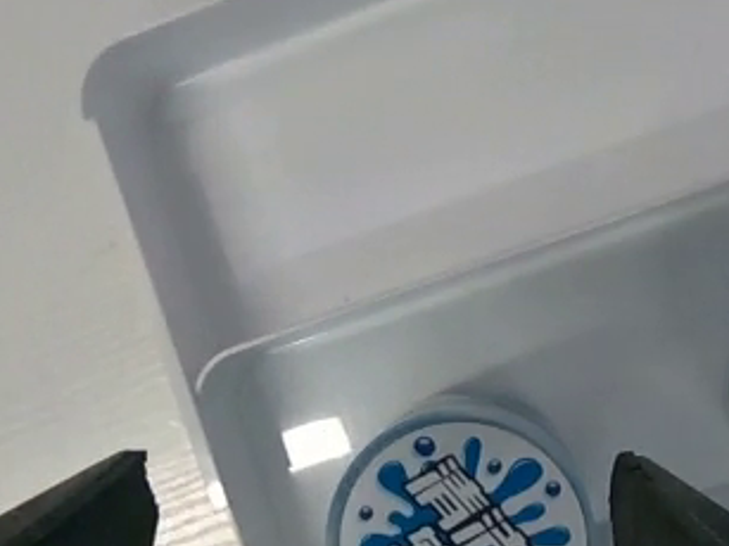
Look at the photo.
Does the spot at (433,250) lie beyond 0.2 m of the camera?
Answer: yes
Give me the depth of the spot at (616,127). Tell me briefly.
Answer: From the viewpoint of this photo, the spot at (616,127) is 0.284 m away.
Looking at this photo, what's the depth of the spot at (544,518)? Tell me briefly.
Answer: The camera sees the spot at (544,518) at a depth of 0.211 m.
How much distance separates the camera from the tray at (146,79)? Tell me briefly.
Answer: The tray at (146,79) is at a depth of 0.298 m.
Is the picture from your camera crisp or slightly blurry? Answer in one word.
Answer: Blurry
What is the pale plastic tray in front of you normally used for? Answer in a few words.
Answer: Holding or organizing small items
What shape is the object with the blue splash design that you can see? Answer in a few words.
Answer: Round, like a disc
